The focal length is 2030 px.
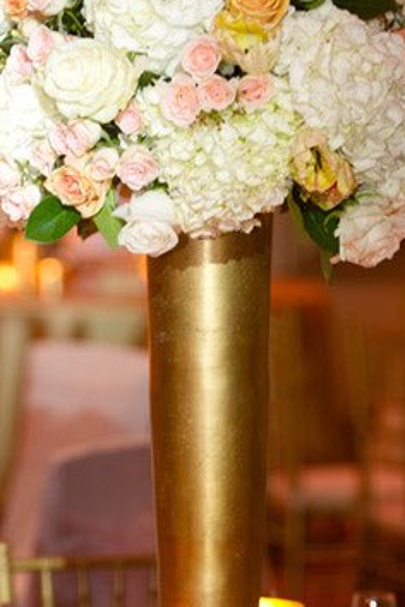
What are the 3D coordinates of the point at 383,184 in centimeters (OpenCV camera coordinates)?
(17, -11, 187)

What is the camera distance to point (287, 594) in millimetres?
6161

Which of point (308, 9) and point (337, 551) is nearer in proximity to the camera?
point (308, 9)

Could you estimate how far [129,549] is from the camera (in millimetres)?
3950

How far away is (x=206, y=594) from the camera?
189 centimetres

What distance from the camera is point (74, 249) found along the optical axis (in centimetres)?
855

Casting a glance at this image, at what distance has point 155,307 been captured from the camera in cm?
190

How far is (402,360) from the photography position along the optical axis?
639 centimetres

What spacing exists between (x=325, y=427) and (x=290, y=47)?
6115 millimetres

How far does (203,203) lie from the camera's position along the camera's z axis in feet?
5.80

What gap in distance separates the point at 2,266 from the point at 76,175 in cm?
619

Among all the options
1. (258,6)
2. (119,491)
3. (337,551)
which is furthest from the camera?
(337,551)

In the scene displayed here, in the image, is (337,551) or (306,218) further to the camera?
(337,551)

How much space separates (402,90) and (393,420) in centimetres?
493

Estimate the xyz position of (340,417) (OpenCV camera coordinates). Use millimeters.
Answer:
(538, 444, 7919)

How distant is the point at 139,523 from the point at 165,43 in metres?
2.28

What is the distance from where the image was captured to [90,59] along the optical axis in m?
1.75

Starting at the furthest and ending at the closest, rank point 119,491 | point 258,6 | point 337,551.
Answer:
point 337,551, point 119,491, point 258,6

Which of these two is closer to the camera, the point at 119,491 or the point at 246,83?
the point at 246,83

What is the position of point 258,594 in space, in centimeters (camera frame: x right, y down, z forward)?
(5, 27, 192)

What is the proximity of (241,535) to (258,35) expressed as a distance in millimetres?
470

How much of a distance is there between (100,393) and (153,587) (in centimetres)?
153

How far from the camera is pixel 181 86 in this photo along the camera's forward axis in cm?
175
